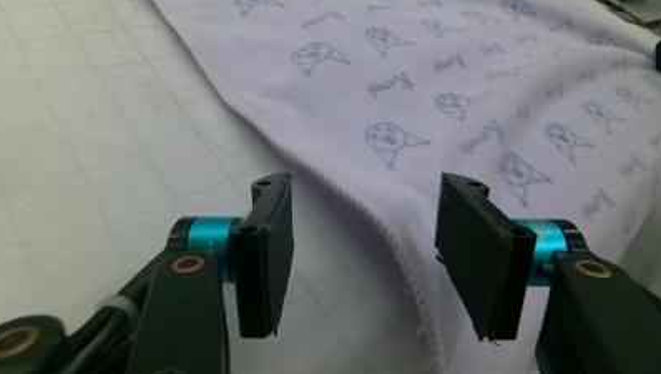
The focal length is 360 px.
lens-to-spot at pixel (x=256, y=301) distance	71 millimeters.
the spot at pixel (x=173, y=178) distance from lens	122 millimeters.
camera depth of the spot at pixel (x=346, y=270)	119 millimeters.
